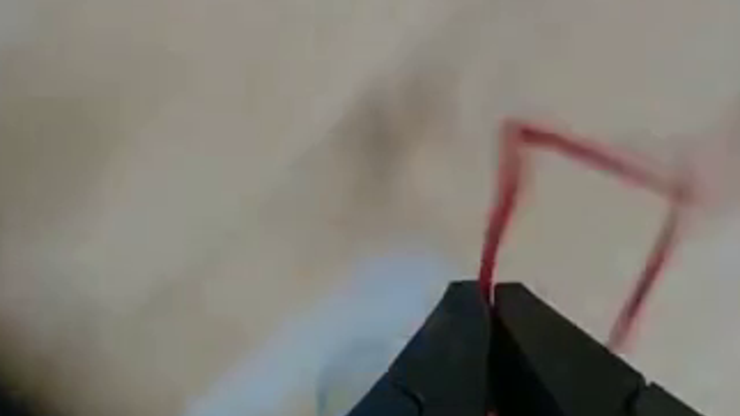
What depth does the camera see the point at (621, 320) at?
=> 0.284 m
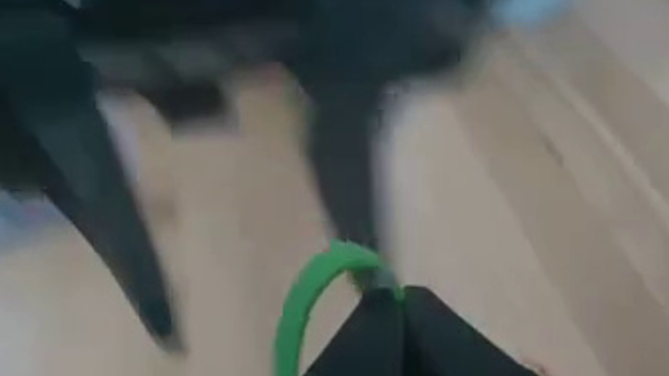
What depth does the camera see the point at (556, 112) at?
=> 0.507 m
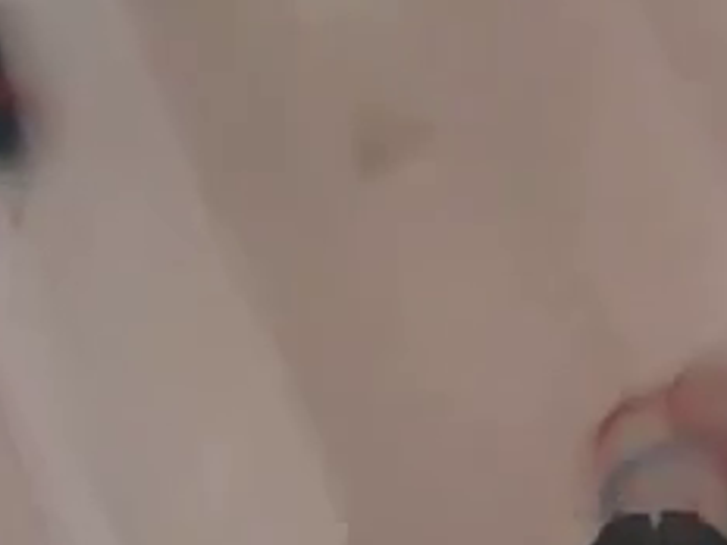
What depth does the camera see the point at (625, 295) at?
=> 0.276 m
